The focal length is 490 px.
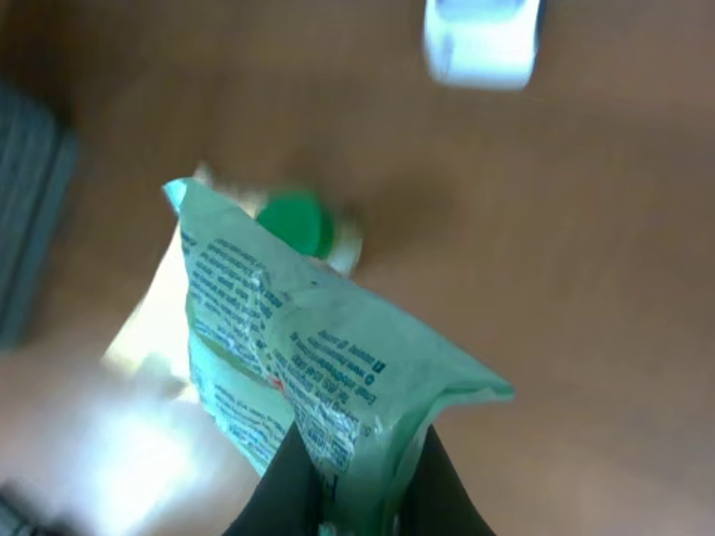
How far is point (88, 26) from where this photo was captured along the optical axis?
0.69 m

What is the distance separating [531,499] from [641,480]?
7.7cm

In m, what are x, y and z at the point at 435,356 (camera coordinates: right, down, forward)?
(0.013, 0.014, 0.078)

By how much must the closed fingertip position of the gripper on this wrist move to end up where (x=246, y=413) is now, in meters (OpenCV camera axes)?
(-0.024, -0.001, 0.016)

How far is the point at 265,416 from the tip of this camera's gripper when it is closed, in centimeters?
2.2

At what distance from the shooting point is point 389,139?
1.510 ft

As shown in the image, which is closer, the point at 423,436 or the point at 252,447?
the point at 423,436

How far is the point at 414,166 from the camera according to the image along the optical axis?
44.5 cm

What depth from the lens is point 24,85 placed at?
73.4 centimetres

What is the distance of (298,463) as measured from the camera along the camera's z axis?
2.72 inches

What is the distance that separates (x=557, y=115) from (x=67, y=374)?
61.4 cm

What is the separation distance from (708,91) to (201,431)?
1.748ft

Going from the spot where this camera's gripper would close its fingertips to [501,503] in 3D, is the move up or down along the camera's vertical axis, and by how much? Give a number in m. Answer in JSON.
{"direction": "down", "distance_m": 0.146}

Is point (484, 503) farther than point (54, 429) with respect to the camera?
No

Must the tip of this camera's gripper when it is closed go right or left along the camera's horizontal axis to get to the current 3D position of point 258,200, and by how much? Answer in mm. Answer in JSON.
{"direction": "left", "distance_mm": 102}

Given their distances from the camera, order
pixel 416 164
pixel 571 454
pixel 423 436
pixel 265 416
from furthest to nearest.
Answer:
pixel 416 164, pixel 571 454, pixel 265 416, pixel 423 436

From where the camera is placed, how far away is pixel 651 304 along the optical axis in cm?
35.1

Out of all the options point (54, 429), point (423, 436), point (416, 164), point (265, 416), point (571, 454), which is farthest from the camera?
point (54, 429)

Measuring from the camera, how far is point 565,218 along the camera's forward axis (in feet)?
1.26

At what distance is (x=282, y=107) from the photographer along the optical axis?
519 millimetres

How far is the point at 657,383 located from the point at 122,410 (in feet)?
1.72

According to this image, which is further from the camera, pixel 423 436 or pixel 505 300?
pixel 505 300

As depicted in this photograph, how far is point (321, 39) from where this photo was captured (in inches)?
20.18

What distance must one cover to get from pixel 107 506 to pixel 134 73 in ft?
1.75

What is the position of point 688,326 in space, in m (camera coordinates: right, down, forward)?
(0.233, 0.041, 0.339)

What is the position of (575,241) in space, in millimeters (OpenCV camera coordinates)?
(171, -20, 379)

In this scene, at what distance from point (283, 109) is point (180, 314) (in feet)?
0.81
